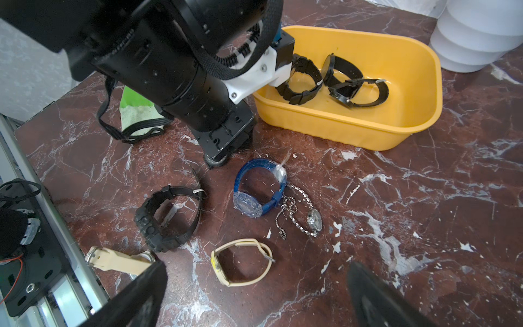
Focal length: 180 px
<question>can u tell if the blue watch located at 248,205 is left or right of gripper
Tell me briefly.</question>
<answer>Left, judging by the image.</answer>
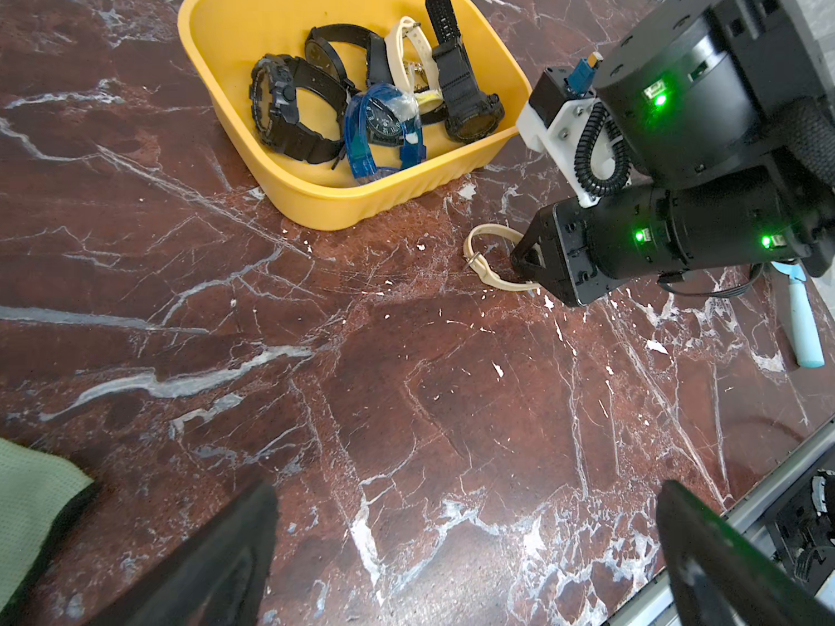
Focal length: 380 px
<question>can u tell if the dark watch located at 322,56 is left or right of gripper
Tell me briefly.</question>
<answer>Left, judging by the image.</answer>
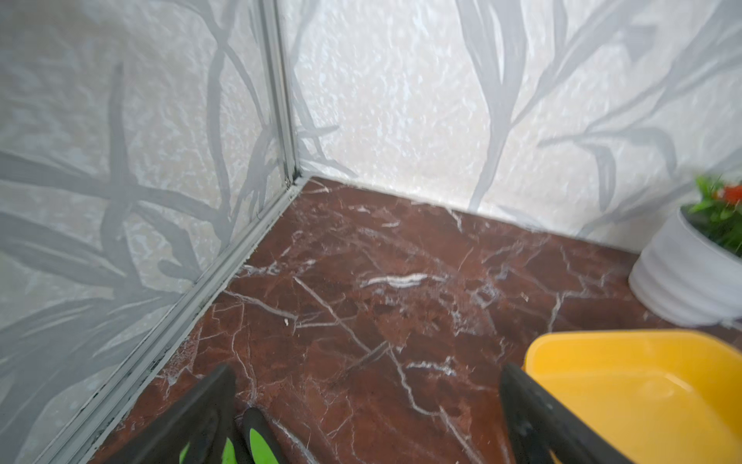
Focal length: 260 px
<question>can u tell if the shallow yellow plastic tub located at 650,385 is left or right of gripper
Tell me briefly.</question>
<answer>Right, judging by the image.</answer>
